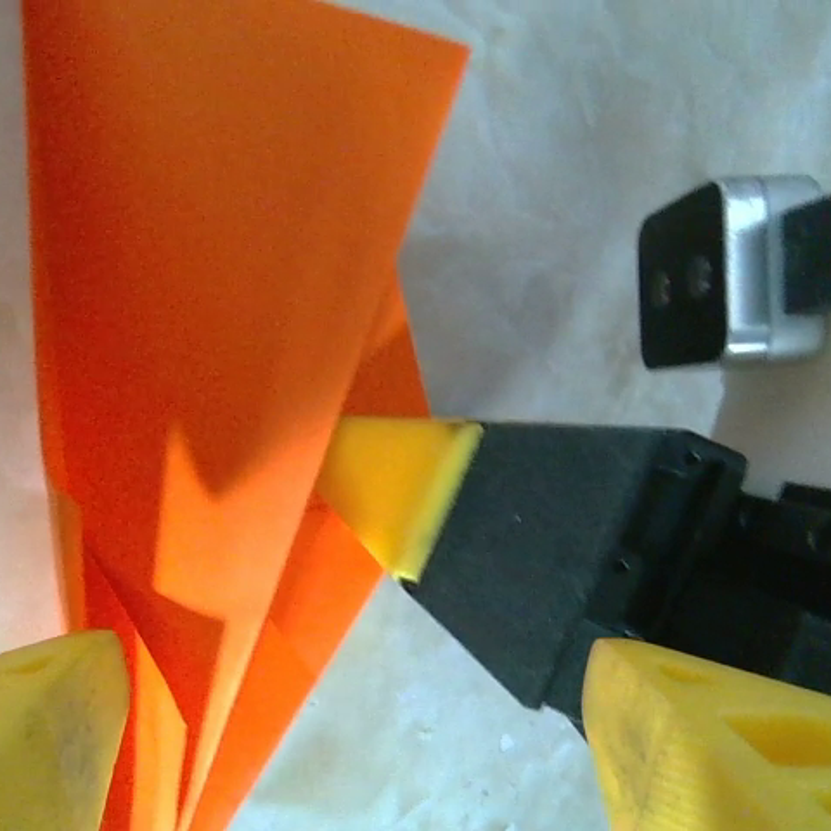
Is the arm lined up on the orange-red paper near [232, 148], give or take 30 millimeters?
no
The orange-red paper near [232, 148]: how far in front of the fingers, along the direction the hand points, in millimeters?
78
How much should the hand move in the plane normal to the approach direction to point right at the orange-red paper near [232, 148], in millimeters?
left by 25 / up by 61
